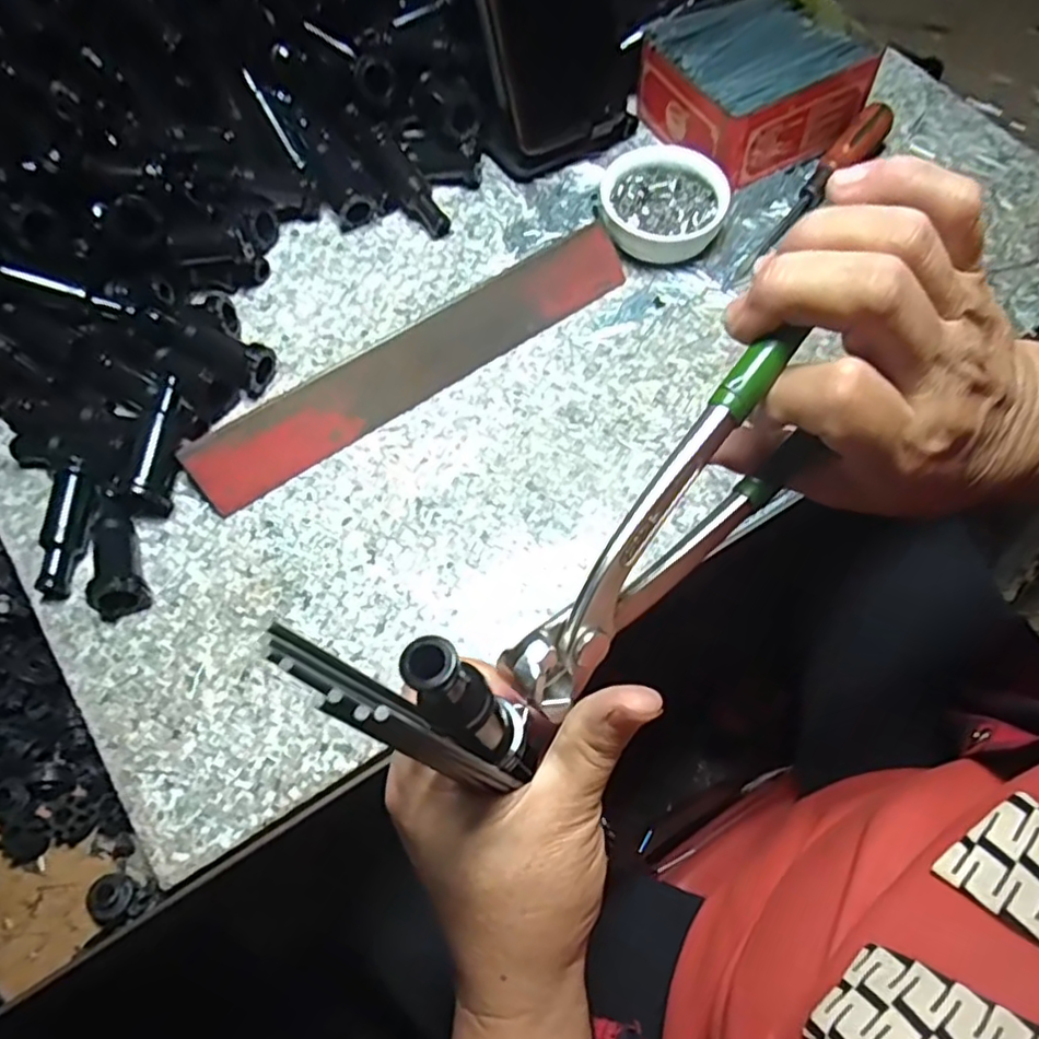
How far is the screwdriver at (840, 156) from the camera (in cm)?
43.8
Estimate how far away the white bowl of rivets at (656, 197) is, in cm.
42.6
